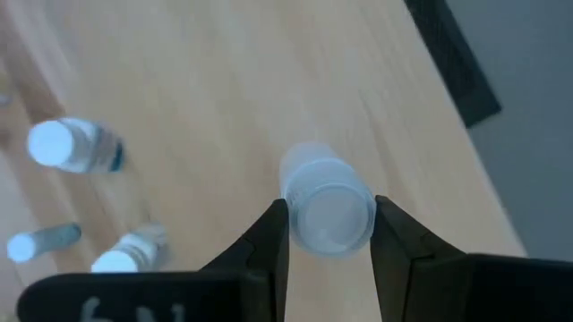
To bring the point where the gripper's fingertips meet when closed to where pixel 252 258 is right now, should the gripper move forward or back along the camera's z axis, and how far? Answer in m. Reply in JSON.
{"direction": "back", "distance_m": 0.046}

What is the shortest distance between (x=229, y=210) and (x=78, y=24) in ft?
1.038

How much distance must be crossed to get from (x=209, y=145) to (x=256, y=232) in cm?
11.1

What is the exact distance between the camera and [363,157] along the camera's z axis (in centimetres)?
17.4

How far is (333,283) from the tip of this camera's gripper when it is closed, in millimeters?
87

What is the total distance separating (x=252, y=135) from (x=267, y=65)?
1.69 inches

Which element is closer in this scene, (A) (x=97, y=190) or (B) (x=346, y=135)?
(B) (x=346, y=135)

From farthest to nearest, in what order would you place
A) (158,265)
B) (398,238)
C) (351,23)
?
(158,265), (351,23), (398,238)

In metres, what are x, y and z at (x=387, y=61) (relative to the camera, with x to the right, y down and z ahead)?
(0.057, -0.061, 0.173)

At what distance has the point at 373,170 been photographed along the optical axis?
17.4cm

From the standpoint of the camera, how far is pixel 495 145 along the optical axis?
896 mm

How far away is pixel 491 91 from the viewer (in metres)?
0.892

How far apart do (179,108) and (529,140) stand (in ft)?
3.559

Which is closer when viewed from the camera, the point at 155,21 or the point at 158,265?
the point at 155,21

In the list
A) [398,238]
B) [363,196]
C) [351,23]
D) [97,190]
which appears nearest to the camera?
[398,238]

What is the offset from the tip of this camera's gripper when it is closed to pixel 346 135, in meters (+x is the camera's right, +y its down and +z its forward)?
(0.023, -0.036, 0.065)

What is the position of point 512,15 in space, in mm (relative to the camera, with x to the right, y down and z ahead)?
(691, -464, 895)

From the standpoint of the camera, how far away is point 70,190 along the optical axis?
0.327 meters

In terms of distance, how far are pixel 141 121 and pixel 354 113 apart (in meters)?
0.129

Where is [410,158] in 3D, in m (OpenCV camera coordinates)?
(0.072, -0.003, 0.173)

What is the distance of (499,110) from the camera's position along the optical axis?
2.929 ft

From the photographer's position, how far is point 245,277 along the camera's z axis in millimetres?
37

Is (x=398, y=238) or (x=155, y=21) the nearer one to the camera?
(x=398, y=238)

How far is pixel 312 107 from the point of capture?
174 millimetres

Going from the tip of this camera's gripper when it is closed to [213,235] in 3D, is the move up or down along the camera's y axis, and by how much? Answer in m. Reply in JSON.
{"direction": "down", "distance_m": 0.025}

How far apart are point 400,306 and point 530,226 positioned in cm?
111.6

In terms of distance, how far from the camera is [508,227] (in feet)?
0.569
